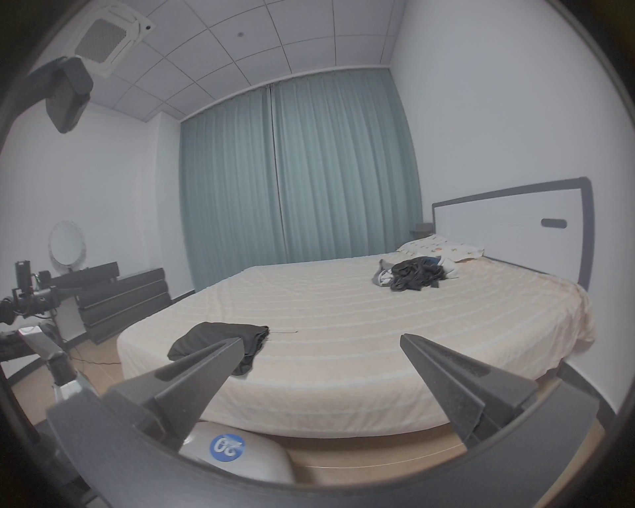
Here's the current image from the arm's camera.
Query: Which one is closer to the lens, pixel 364,281 or pixel 164,295, in this image?
Result: Pixel 364,281 is closest.
Query: Is pixel 371,381 less than 0.5 feet from the camera? Answer yes or no.
Result: No
Query: Give me the range from the camera to pixel 315,167.
Result: I'd say 6.2 feet.
Query: Camera-to-pixel 350,187 range?
Result: Approximately 6.2 feet.
Query: At what distance from the camera does pixel 241,109 appear?
Result: About 6.1 feet.
Query: Depth estimate for pixel 287,233, please.
Result: I'd estimate 6.8 feet.
